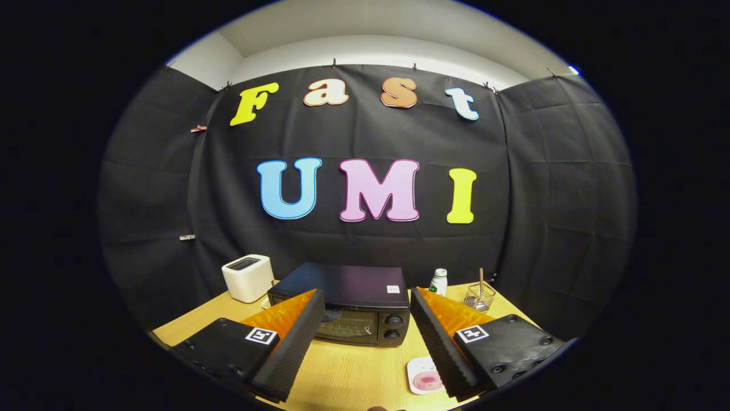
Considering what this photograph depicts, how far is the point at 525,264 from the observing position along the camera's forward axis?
78.7 cm

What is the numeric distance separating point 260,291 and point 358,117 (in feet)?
3.205

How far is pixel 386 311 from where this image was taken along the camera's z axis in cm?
32.8

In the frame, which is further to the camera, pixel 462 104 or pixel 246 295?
pixel 462 104

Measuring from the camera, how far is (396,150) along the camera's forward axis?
0.829 meters

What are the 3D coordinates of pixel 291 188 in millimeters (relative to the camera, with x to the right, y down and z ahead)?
(-356, -127, 791)

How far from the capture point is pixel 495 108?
2.895 ft

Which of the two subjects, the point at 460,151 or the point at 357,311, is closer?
the point at 357,311

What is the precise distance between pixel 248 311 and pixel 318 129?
3.058ft

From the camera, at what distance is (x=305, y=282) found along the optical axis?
1.389 ft

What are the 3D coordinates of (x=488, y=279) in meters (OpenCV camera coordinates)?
(0.735, 0.477, 0.923)

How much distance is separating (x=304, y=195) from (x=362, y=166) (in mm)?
299

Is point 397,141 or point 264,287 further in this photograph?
point 397,141

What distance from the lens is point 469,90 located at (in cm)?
86.6

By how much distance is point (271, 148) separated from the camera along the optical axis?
771 mm

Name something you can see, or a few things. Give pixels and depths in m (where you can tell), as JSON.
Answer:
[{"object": "wire basket", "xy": [479, 297]}, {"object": "small white square plate", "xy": [425, 375]}, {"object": "small white bottle", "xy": [438, 282], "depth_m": 0.513}, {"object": "white two-slot toaster", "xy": [247, 277], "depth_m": 0.505}, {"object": "black box-shaped toaster oven", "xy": [344, 302], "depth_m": 0.342}]

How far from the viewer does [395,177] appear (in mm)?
834

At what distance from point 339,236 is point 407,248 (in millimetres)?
322
